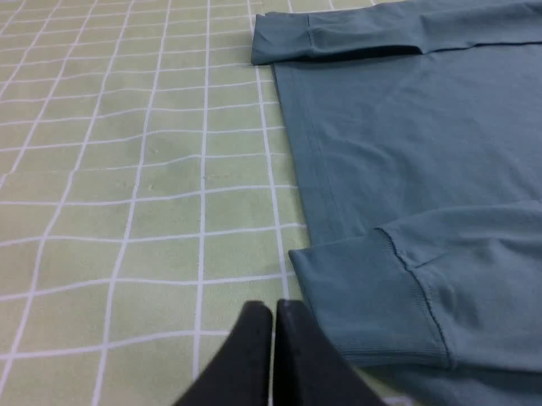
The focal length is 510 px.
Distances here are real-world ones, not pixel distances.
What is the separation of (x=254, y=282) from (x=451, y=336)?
105mm

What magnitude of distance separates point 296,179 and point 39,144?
0.207 metres

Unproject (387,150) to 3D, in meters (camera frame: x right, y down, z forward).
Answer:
(0.084, -0.038, 0.372)

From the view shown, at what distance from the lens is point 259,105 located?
0.428 m

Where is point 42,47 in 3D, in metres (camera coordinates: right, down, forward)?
(-0.242, -0.166, 0.541)

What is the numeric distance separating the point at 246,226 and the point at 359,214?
0.072m

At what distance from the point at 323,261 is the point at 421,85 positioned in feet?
0.728

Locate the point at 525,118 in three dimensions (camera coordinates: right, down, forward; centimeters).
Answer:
(19.4, -6.5, 39.5)

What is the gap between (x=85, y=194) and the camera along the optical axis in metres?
0.349

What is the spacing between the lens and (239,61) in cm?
49.4

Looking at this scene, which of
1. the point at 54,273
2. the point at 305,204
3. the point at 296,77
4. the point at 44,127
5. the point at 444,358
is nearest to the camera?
the point at 444,358

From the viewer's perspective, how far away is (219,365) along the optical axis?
8.5cm

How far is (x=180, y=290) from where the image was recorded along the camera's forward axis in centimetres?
28.1

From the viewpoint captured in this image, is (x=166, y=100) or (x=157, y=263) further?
(x=166, y=100)

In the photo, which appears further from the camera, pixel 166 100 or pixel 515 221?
pixel 166 100

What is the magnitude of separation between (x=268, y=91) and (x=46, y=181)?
0.197m

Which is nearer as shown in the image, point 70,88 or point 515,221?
point 515,221

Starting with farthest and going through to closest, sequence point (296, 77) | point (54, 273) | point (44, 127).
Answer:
point (296, 77) > point (44, 127) > point (54, 273)

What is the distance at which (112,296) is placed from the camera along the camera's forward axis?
0.278m

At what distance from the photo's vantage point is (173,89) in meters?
0.456

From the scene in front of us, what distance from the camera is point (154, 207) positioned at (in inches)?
13.23

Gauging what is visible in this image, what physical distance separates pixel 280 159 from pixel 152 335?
0.163 meters

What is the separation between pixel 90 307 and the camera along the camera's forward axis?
0.274 metres
